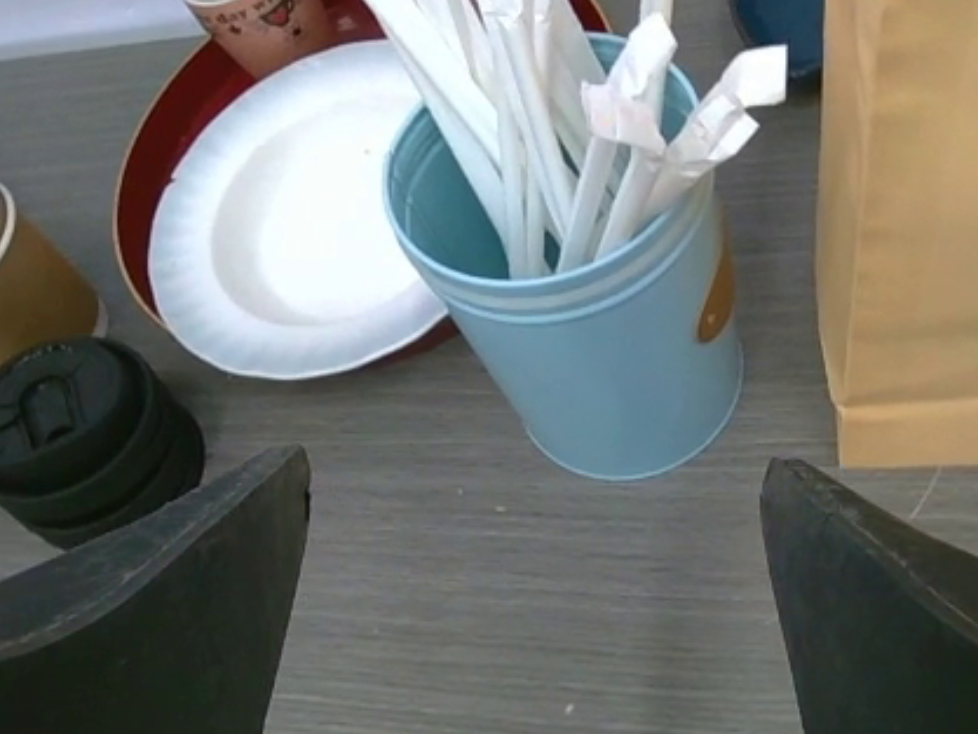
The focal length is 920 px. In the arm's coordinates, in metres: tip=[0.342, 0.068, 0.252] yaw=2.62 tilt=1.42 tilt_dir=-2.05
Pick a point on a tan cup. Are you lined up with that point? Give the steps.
Tan cup: at (19, 298)
Where the gripper would land, going straight down: (705, 732)
Error right in the image ≈ -0.310 m
Error up in the image ≈ 0.200 m
Image right, in the arm's axes = (cos(yaw), sin(yaw)) = (cos(2.62), sin(2.62)) = (-0.867, 0.498)
Image up, in the arm's axes = (-sin(yaw), cos(yaw)) = (-0.498, -0.867)
Move = error right · image right + error up · image up = -0.310 · (-0.867, 0.498) + 0.200 · (-0.498, -0.867) = (0.169, -0.328) m
Target = tip + move = (0.342, 0.068) + (0.169, -0.328) = (0.511, -0.260) m
Distance to move = √(0.169² + (-0.328)²) = 0.369 m
Lined up (within 0.02 m)? 0.369 ≥ 0.02, so no
